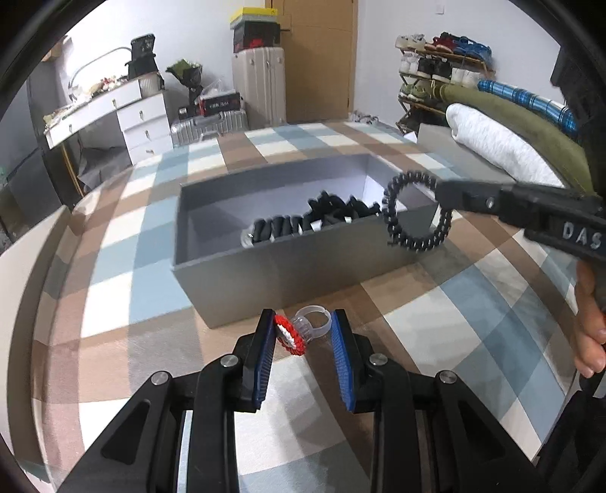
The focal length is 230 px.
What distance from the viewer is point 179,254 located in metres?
0.123

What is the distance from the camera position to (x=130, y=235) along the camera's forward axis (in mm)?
223

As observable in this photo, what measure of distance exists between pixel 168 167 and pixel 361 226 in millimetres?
389

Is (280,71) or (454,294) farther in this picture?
(280,71)

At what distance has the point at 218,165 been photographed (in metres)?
0.338

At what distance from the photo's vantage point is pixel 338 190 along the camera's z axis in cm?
22.9

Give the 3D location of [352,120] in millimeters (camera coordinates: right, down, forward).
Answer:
(452, -1266, 1818)

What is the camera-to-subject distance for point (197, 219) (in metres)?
0.188

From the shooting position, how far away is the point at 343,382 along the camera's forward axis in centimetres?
7.9

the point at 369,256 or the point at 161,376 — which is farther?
the point at 369,256

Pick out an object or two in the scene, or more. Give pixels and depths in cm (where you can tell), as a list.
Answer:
- ring [302, 330]
- grey box [303, 266]: 13.9 cm
- bracelet [417, 211]

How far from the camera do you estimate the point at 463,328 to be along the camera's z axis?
14.7cm

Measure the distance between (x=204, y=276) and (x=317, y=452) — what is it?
11.6 cm

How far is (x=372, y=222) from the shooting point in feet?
0.443

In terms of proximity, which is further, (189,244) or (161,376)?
(189,244)

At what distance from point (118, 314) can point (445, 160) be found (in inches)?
22.51

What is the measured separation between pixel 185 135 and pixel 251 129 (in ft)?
1.619

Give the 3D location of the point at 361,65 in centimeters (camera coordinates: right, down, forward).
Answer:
(57.3, -189.9, 165.1)
